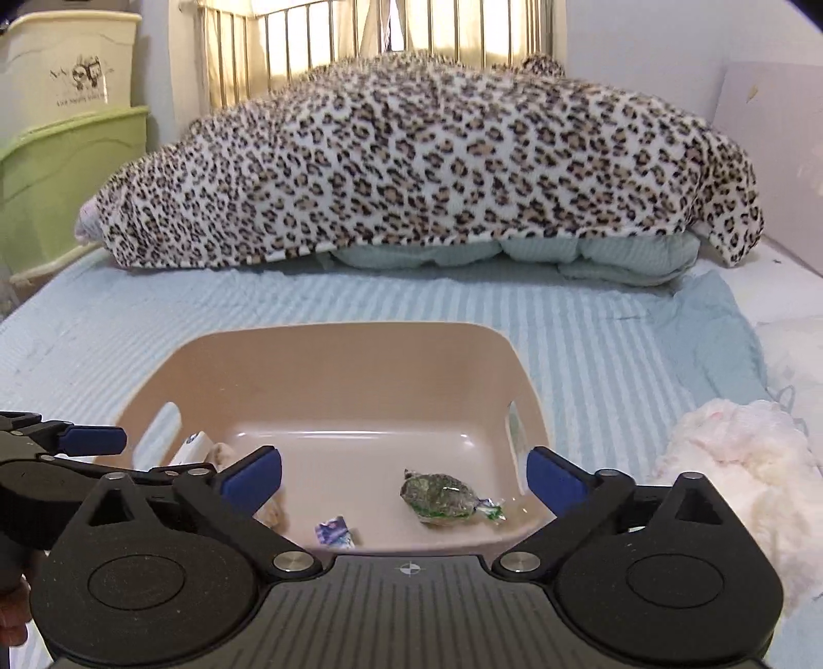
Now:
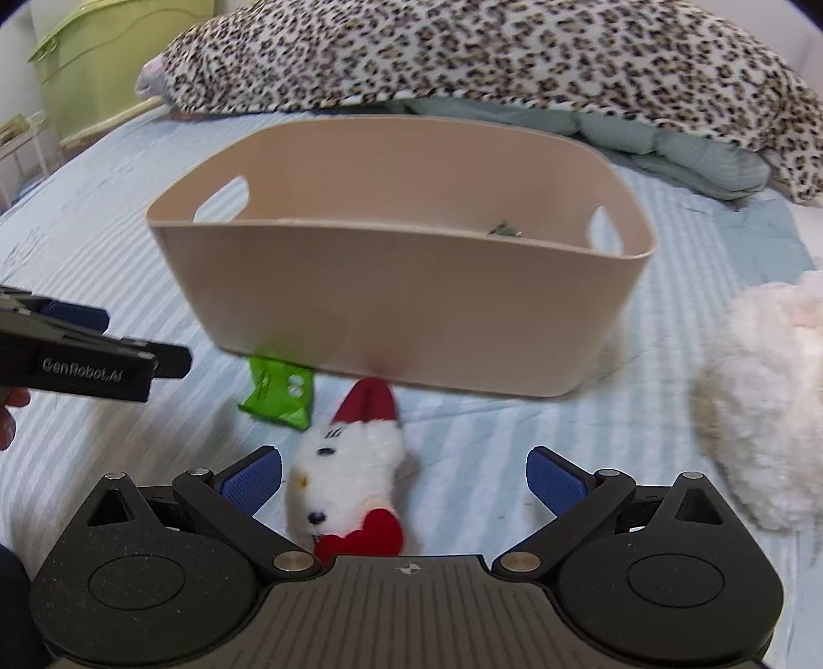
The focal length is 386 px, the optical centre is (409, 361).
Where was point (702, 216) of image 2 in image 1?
[635, 322]
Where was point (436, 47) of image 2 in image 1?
[349, 194]
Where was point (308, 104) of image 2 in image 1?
[235, 261]
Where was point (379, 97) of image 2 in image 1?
[301, 250]
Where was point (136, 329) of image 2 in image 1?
hidden
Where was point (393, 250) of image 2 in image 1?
hidden
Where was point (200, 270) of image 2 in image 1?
hidden
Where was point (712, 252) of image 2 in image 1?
[646, 367]
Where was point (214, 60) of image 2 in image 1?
[143, 211]
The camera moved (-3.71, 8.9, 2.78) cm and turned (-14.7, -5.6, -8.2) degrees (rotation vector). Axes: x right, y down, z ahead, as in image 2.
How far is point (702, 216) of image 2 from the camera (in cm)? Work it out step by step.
Match in image 1: (635, 322)
Lens distortion: too large to triangulate
Depth by eye ≈ 42.8 cm
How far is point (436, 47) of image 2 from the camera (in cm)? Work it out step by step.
Match in image 1: (349, 194)
Lens distortion: too large to triangulate
Depth by eye ≈ 46.7 cm
